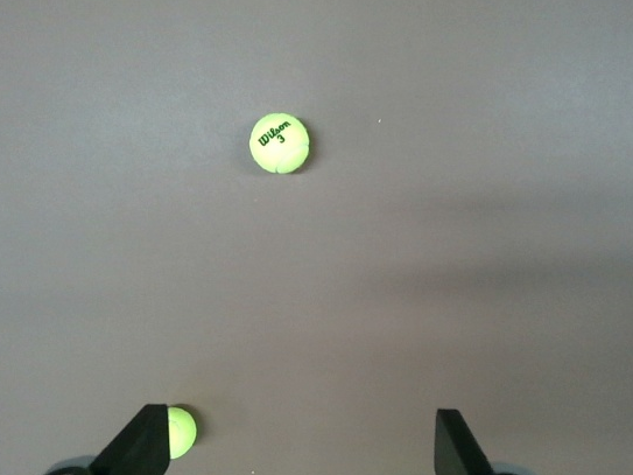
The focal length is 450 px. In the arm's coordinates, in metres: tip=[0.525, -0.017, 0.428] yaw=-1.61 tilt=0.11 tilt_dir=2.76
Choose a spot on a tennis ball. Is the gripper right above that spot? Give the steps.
Tennis ball: at (279, 140)
Going straight down, the gripper lands at: (335, 247)
Gap right in the image ≈ -0.059 m
Gap up in the image ≈ 0.132 m
Image right, in the arm's axes = (cos(yaw), sin(yaw)) = (cos(-1.61), sin(-1.61)) = (-0.039, -0.999)
Image up, in the arm's axes = (-sin(yaw), cos(yaw)) = (0.999, -0.039)
Move = gap right × image right + gap up × image up = -0.059 × (-0.039, -0.999) + 0.132 × (0.999, -0.039) = (0.134, 0.054) m
Goal = tip + move = (0.525, -0.017) + (0.134, 0.054) = (0.659, 0.037) m
Length of the move = √(0.134² + 0.054²) = 0.144 m
Lined up (within 0.02 m)? 0.144 ≥ 0.02, so no
